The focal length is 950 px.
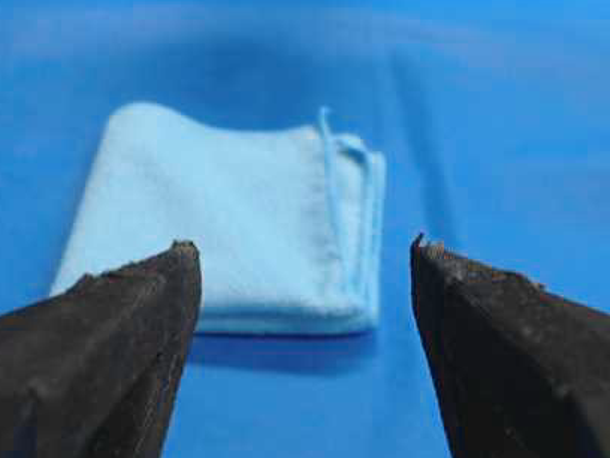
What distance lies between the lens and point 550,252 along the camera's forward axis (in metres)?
0.48

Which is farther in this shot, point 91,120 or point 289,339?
point 91,120

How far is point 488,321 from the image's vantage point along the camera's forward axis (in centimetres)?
10.9

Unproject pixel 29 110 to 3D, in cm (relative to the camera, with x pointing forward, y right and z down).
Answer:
(56.0, -16.3, -7.0)

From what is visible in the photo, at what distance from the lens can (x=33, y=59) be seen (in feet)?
1.97

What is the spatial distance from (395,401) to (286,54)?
0.28 m

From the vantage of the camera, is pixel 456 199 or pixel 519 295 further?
pixel 456 199

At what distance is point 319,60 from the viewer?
23.81 inches

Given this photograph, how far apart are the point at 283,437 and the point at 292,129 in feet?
0.70

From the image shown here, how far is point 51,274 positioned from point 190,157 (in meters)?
0.09

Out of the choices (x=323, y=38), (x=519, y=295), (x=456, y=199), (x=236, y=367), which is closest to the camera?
(x=519, y=295)

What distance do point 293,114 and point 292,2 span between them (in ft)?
0.43

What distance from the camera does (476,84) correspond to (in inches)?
23.18

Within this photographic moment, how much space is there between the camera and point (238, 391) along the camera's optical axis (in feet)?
1.35

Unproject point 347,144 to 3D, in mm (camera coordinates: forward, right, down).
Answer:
(512, 23, -45)

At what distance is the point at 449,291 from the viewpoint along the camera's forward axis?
0.13m

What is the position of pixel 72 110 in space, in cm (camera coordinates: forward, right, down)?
(56.1, -13.8, -7.1)

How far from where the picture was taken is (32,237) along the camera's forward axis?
0.48 meters

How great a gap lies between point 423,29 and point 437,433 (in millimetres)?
321

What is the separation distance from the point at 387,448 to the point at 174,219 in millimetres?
150

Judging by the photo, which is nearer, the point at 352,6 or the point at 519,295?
the point at 519,295

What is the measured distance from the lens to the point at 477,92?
22.97 inches

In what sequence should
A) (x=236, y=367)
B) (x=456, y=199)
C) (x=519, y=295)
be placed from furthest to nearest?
1. (x=456, y=199)
2. (x=236, y=367)
3. (x=519, y=295)
